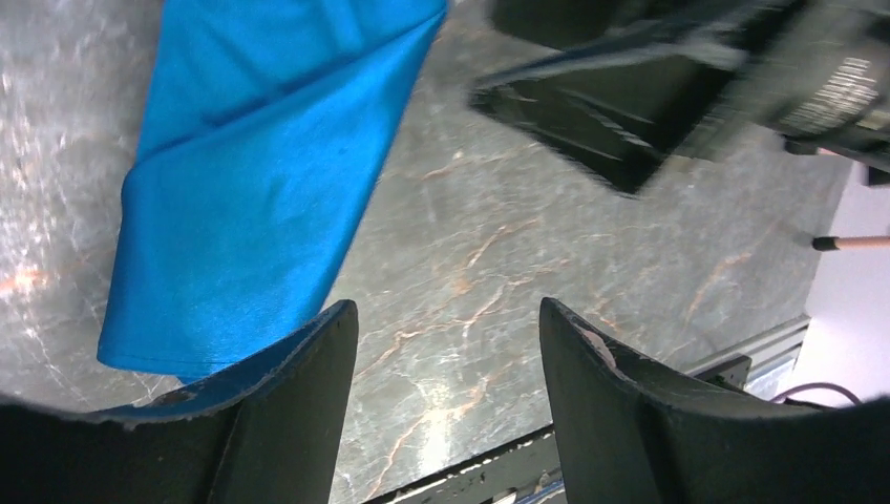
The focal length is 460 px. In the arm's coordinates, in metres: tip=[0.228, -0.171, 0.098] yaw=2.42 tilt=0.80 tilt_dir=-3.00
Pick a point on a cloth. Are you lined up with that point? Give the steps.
Cloth: pixel (285, 76)
Where the gripper would land, going straight down: (350, 249)
Gap right in the image ~ -0.024 m
Gap up in the image ~ 0.076 m
Image right, in the arm's axes = (cos(yaw), sin(yaw)) = (cos(2.42), sin(2.42)) = (-0.751, 0.661)
Image up, in the arm's axes = (-sin(yaw), cos(yaw)) = (-0.661, -0.751)
Move = gap right * image right + gap up * image up = -0.024 * (-0.751, 0.661) + 0.076 * (-0.661, -0.751) = (-0.032, -0.073) m
Goal = tip + move = (0.228, -0.171) + (-0.032, -0.073) = (0.196, -0.244) m
Length of the move = sqrt((-0.032)**2 + (-0.073)**2) = 0.080 m
Lined up (within 0.02 m)? 0.080 >= 0.02, so no
